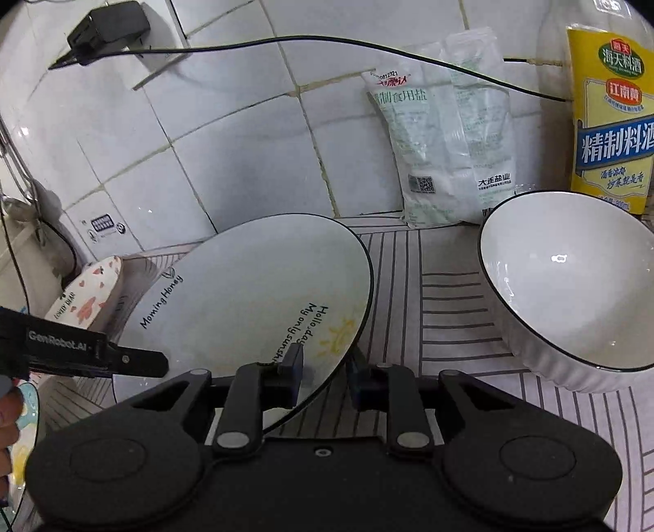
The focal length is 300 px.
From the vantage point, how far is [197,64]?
0.206 m

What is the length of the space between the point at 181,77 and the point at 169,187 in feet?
0.441

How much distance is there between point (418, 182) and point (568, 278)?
0.123 metres

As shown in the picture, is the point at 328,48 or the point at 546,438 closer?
the point at 546,438

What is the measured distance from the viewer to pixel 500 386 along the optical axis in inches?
5.04

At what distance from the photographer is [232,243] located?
0.245m

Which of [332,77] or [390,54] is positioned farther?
[332,77]

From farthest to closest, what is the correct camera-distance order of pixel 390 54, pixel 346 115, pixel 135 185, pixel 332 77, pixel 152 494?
pixel 135 185 → pixel 346 115 → pixel 332 77 → pixel 390 54 → pixel 152 494

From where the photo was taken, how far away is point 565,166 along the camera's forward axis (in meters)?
0.195

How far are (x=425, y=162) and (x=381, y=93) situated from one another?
0.059 metres

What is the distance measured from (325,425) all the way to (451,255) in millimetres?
147

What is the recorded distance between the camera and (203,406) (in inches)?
3.01

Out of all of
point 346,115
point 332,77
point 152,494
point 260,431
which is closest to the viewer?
point 152,494

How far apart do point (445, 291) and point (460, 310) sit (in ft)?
0.062

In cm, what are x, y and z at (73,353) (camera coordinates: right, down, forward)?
(-12.9, 3.6, 11.4)

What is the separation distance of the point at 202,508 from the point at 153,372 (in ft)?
0.575

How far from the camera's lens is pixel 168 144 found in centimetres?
27.1

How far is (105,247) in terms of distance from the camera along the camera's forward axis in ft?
1.347

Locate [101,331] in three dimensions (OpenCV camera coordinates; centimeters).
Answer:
(-24.2, 5.2, 26.2)

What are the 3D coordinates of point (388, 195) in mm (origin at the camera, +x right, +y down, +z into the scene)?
(62, -83, 273)

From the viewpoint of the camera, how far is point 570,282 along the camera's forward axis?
0.134 metres

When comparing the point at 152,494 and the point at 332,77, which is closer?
the point at 152,494

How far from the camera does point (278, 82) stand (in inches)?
8.48
